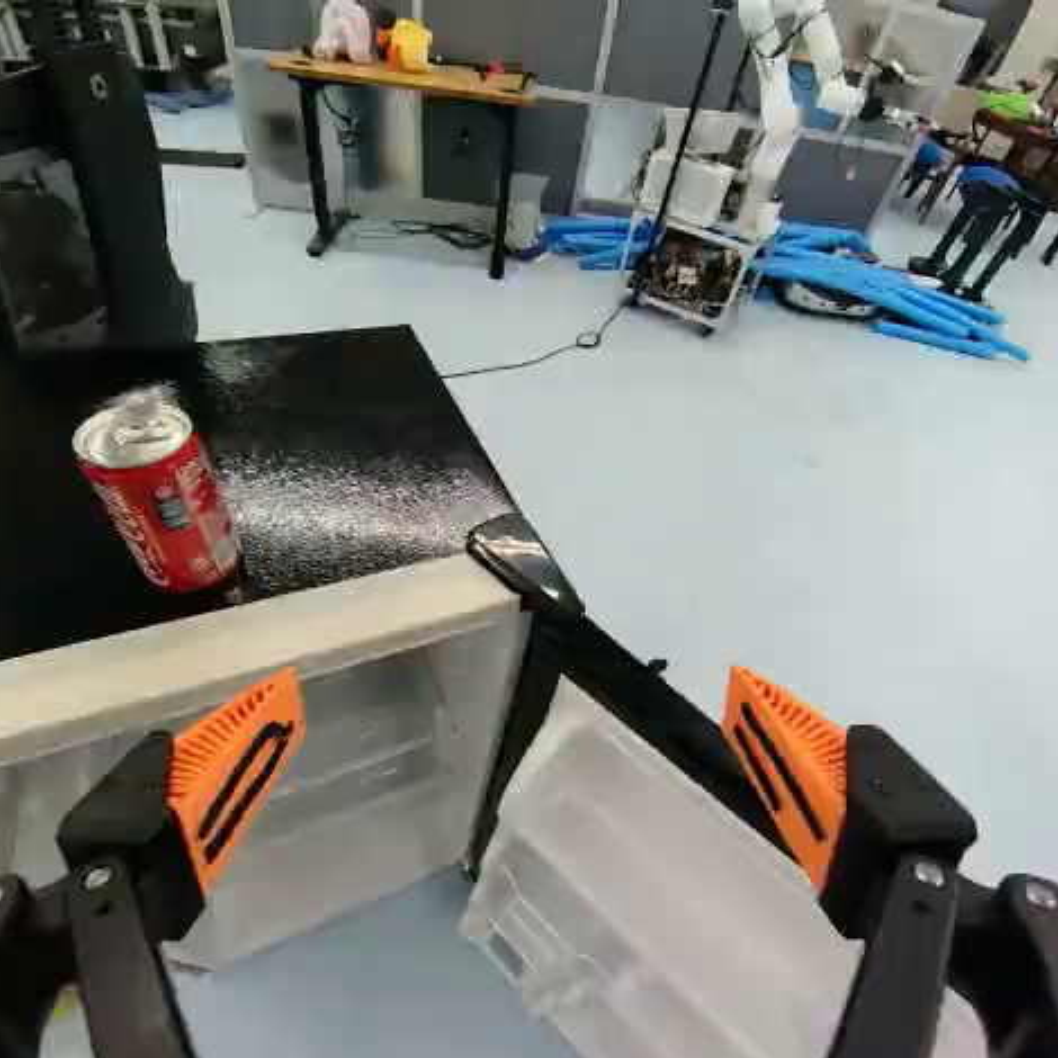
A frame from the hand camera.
Q1. Compute the real length of the red metal can at (138, 451).
A1. Maybe 11.5 centimeters.

Q2. Is the width of the red metal can at (138, 451) above 4 centimeters? Reply YES or NO.
A2. YES

